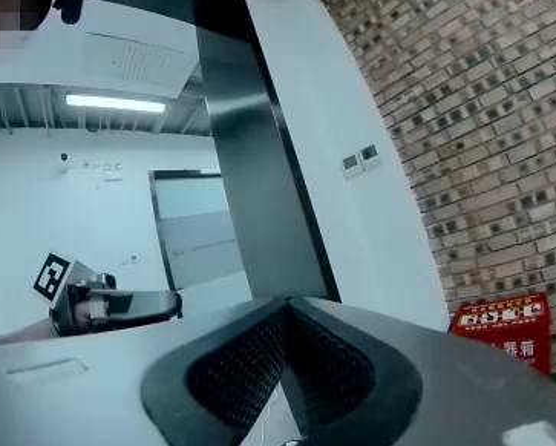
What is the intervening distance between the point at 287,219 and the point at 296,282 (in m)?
0.22

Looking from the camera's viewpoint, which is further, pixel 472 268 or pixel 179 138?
pixel 179 138

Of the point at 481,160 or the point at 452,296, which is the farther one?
the point at 452,296

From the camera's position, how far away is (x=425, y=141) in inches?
33.40

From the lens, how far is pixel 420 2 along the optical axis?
2.184 ft

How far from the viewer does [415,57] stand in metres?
0.77

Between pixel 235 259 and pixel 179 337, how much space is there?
3622mm

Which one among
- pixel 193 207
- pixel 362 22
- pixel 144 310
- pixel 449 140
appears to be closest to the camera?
pixel 144 310

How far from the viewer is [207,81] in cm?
108.4

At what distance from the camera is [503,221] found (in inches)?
26.62

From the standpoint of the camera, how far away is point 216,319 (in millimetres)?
94

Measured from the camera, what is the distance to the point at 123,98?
223.6 cm

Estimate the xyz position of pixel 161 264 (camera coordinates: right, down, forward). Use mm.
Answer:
(-1551, 581, 2972)

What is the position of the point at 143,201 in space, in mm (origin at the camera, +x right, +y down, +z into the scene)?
(-1877, -252, 2991)

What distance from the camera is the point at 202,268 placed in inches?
129.58

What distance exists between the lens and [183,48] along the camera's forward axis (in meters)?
1.52

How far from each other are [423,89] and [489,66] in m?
0.30

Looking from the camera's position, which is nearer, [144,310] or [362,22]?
[144,310]

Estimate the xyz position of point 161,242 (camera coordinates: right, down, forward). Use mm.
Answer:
(-1585, 301, 3032)

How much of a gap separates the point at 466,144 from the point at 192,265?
3303 millimetres

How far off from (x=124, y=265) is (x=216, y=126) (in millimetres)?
2542

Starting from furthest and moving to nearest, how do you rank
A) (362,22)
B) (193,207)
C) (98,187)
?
(193,207), (98,187), (362,22)

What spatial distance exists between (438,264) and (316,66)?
110.1 centimetres
